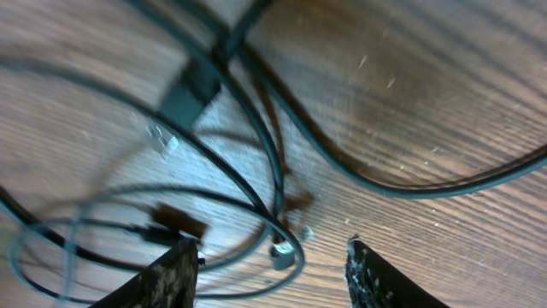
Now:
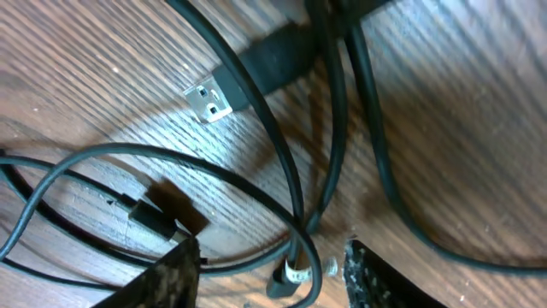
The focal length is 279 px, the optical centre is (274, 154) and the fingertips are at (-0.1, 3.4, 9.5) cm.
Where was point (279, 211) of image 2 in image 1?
[244, 206]
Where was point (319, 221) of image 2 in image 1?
[286, 199]
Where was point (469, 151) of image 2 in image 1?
[378, 107]
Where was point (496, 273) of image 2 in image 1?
[452, 195]
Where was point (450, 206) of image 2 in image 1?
[387, 154]
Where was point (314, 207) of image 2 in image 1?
[276, 190]
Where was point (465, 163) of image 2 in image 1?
[380, 117]
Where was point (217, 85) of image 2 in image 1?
[157, 123]
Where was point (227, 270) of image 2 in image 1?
[237, 259]
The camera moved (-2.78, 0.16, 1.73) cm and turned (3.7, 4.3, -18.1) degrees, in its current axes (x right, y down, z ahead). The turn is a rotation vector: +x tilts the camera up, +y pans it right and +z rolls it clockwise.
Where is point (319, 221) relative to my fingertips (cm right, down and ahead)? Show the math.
Match in image 1: (286, 199)
Lens distortion: small
Corrected for the turn = (286, 199) rotated by (-3.7, -4.3, 18.1) degrees = (248, 216)
Parallax in x = 248 - 319 = -71 px
Pixels from centre = 248 - 274 = -26 px
Depth = (focal length · move right - pixels from centre · move ahead) / parallax = (279 · (-2.78) - (-26) · 1.73) / (-71) = (-775.62 - (-44.98)) / (-71) = -730.64 / (-71) = 10.3 cm
Right of the camera = (x - centre x) · depth / focal length = (319 - 274) · 10.3 / 279 = 1.7 cm
Down from the camera = (y - centre y) · depth / focal length = (221 - 154) · 10.3 / 279 = 2.5 cm
From the fingertips = (right, down, depth) - fingertips = (1.7, 2.5, 10.3) - (-0.1, 3.4, 9.5) = (1.8, -0.9, 0.8) cm
Between the fingers? maybe
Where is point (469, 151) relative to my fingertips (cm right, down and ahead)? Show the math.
Match in image 1: (378, 107)
Lens distortion: small
Corrected for the turn = (378, 107) rotated by (-3.7, -4.3, 18.1) degrees = (361, 156)
Parallax in x = 361 - 469 = -108 px
Pixels from centre = 361 - 274 = 87 px
Depth = (focal length · move right - pixels from centre · move ahead) / parallax = (279 · (-2.78) - 87 · 1.73) / (-108) = (-775.62 - 150.51) / (-108) = -926.13 / (-108) = 8.6 cm
Right of the camera = (x - centre x) · depth / focal length = (469 - 274) · 8.6 / 279 = 6.0 cm
Down from the camera = (y - centre y) · depth / focal length = (151 - 154) · 8.6 / 279 = -0.1 cm
From the fingertips = (right, down, depth) - fingertips = (6.0, -0.1, 8.6) - (-0.1, 3.4, 9.5) = (6.1, -3.5, -0.9) cm
Between the fingers? no
